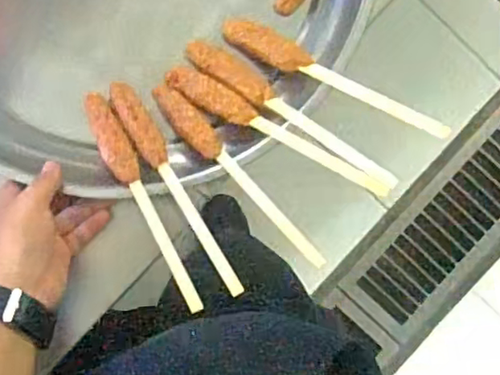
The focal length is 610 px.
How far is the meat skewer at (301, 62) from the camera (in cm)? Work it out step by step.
Endpoints: (227, 20), (443, 140)
Real size ≈ 20.3 cm
Size in the image = √((443 - 227)² + (140 - 20)²) = 247 px
Distance = focal length × real size / size in the image = 610 × 20.3 / 247 = 50.1 cm
